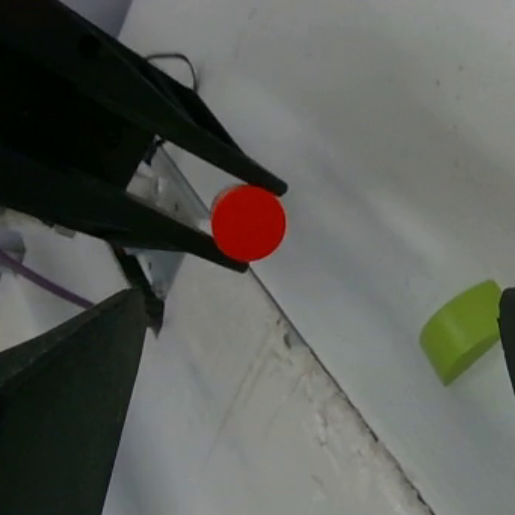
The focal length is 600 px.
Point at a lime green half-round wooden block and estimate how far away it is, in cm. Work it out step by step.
Location: (459, 331)
Endpoints: (445, 306), (485, 350)
Span in pixels = √((485 - 445)² + (350 - 306)²) = 59 px
Physical span ≈ 2.7 cm
Depth = focal length · physical span / span in pixels = 600 · 2.7 / 59 = 27.5 cm
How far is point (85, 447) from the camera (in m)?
0.109
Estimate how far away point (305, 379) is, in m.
0.359
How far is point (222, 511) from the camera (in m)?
0.398
